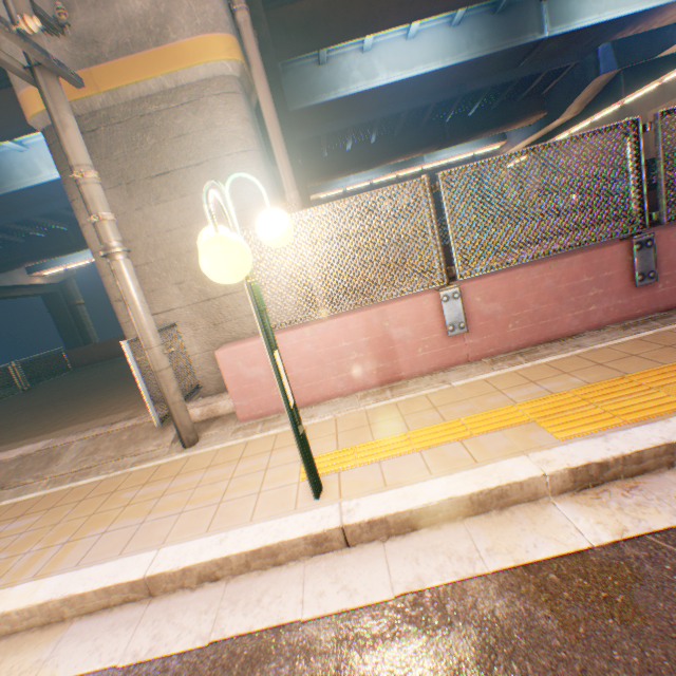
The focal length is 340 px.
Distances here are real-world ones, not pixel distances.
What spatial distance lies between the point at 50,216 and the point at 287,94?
19330 millimetres

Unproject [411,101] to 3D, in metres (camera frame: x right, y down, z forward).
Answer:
(4.45, -14.30, 20.47)

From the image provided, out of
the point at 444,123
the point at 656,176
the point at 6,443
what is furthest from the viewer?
the point at 444,123

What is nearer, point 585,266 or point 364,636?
point 364,636

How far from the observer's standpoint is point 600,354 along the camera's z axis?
11.8 ft

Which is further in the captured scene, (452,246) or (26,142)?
(26,142)

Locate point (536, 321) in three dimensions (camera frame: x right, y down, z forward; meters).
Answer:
(2.44, -0.20, 4.17)

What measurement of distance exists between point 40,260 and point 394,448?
33.7m

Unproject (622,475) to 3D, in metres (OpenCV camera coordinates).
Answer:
(1.88, 0.91, 2.23)

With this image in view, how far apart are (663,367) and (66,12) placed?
290 inches

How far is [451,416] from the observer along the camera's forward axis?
319 centimetres

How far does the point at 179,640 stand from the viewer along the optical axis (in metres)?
1.98

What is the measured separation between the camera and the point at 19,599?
237 cm

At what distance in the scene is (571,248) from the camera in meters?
3.79

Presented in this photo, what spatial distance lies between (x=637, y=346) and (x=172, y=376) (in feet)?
16.7

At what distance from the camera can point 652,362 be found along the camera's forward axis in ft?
10.4

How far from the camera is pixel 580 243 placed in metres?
3.83

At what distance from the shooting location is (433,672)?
153cm

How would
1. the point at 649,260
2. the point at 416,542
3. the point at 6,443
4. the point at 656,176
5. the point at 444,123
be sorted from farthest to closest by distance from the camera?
1. the point at 444,123
2. the point at 6,443
3. the point at 649,260
4. the point at 656,176
5. the point at 416,542

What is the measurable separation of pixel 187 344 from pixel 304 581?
4.41m

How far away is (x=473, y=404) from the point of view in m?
3.31

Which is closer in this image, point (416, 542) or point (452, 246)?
point (416, 542)

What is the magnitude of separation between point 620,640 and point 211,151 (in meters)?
6.25
